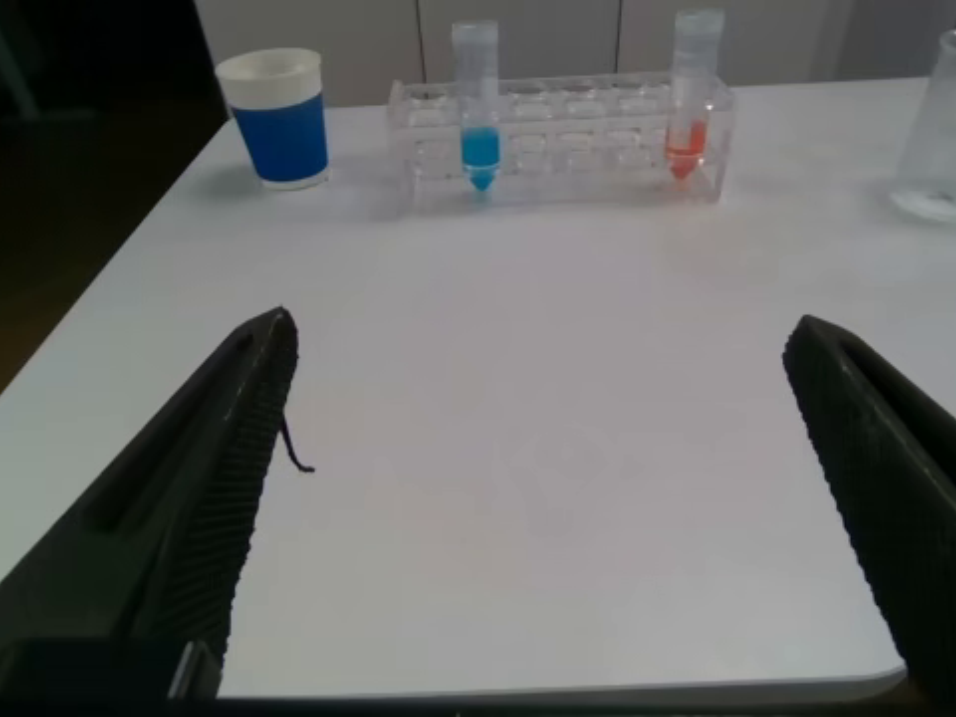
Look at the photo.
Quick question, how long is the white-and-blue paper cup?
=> 10.5 cm
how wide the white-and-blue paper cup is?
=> 6.3 cm
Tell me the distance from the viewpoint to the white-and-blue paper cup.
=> 46.3 cm
